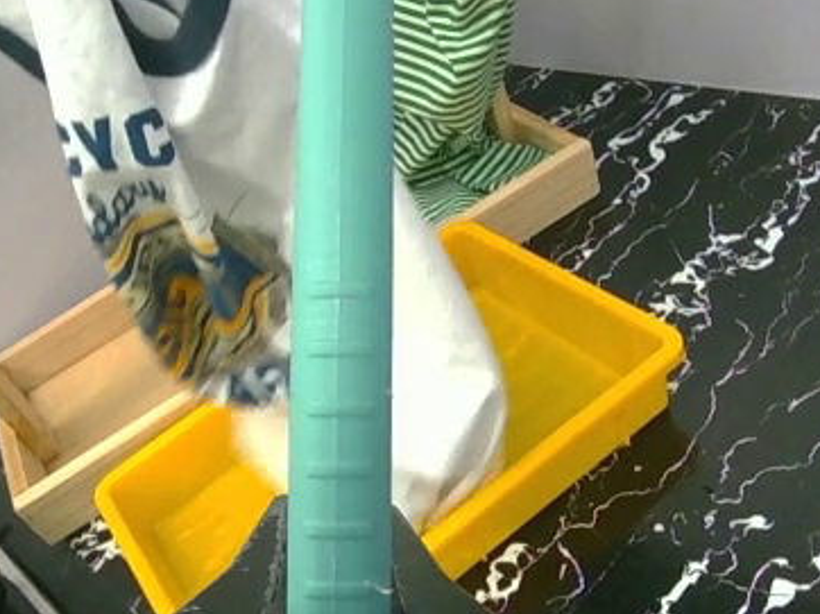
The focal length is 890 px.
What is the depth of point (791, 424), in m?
0.563
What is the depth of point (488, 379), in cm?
48.8
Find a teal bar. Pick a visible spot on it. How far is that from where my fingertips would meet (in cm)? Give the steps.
Where the fingertips would meet: at (338, 524), depth ≈ 14.9 cm
Teal bar: at (343, 585), depth ≈ 9.0 cm
Ahead = object depth - fingertip depth = 9.0 - 14.9 = -5.9 cm
Right of the fingertips ≈ 0.1 cm
Down from the fingertips ≈ -0.1 cm
Straight-line distance = √(ahead² + right² + down²) = √((-5.9)² + 0.1² + (-0.1)²) = 5.9 cm
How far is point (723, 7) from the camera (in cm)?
77.8
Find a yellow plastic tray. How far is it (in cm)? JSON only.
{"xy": [590, 363], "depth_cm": 65.3}
